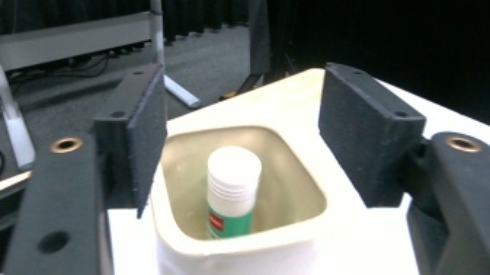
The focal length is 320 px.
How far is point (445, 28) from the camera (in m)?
0.973
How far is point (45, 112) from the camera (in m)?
1.493
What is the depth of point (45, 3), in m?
1.635
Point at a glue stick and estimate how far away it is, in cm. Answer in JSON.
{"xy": [234, 165], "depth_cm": 16.0}
